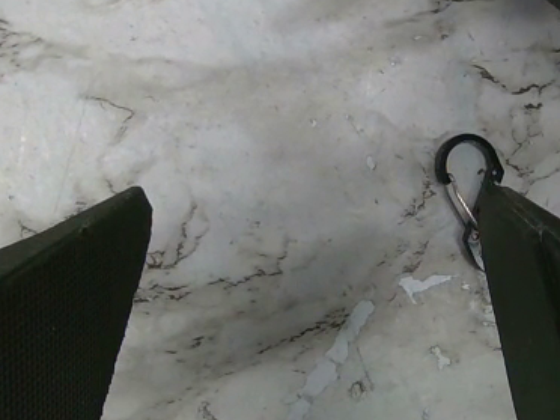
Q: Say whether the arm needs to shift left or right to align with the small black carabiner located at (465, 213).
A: right
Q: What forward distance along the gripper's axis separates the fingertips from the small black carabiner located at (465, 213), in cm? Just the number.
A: 2.3
